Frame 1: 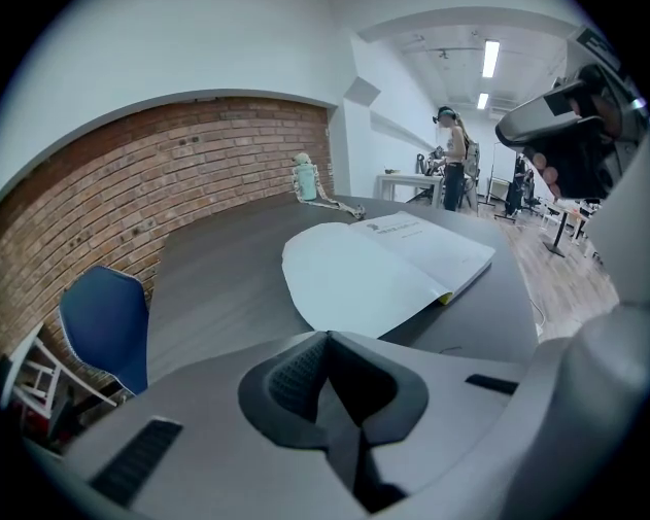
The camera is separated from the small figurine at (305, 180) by 707 millimetres.
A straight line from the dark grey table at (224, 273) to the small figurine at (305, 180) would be 599 millimetres long.
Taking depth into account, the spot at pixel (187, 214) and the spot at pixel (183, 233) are 223 millimetres apart.
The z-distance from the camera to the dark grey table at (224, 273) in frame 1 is 290 millimetres.
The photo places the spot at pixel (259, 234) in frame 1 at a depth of 443 millimetres.
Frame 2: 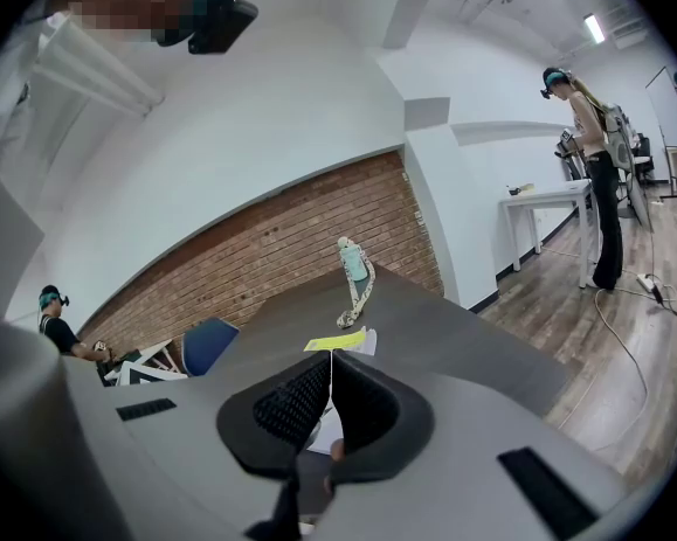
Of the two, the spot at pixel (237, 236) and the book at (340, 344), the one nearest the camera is the book at (340, 344).
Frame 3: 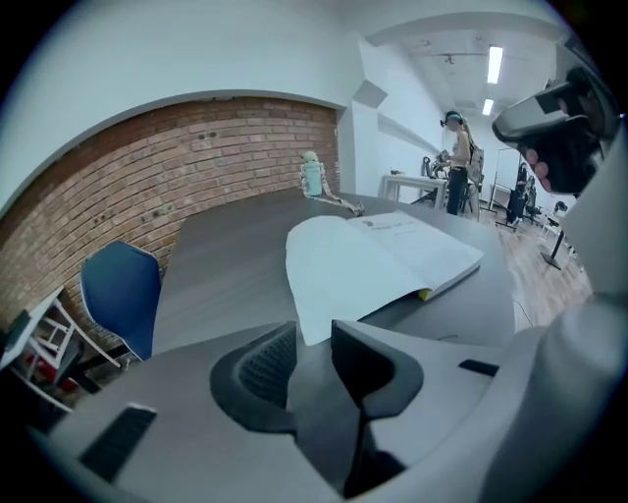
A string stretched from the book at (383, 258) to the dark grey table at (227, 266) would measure 299 millimetres.
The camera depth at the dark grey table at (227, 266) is 287 millimetres.
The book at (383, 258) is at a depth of 225 millimetres.
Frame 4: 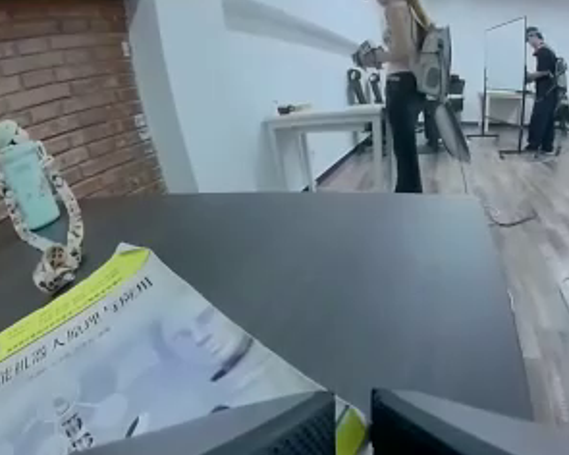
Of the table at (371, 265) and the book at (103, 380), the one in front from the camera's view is the book.
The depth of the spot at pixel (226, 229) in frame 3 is 486 millimetres.
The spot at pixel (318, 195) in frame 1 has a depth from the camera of 845 millimetres.
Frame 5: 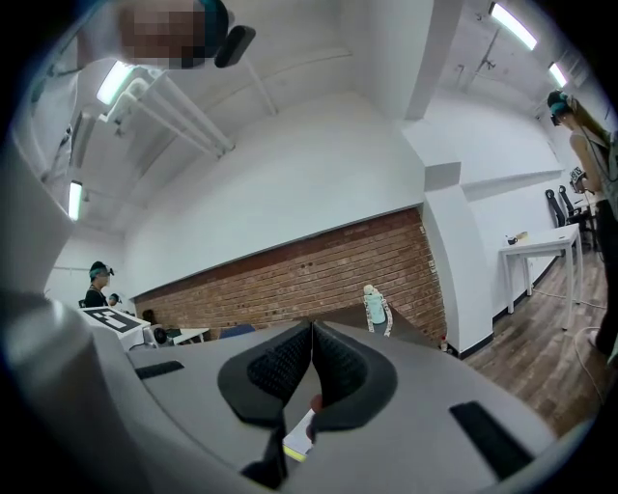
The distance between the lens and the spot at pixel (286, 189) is 1313 millimetres.
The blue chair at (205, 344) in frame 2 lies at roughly 1012 millimetres from the camera.
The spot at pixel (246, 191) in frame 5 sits 1409 millimetres from the camera.
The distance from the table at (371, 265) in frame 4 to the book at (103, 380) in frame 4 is 207 millimetres.
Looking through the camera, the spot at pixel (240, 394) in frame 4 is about 139 millimetres away.
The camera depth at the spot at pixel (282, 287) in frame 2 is 1332 millimetres.
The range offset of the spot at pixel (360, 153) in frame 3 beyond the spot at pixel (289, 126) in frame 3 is 300 millimetres.
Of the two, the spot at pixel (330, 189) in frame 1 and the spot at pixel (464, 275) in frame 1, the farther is the spot at pixel (330, 189) in frame 1.
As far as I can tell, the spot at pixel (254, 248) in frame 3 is 344 millimetres from the camera.
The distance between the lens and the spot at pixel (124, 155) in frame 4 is 1242 millimetres.
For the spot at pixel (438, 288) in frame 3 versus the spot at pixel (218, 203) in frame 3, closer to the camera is the spot at pixel (438, 288) in frame 3.
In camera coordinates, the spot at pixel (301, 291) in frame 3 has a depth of 204 millimetres.
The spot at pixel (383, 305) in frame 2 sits 567 millimetres from the camera.
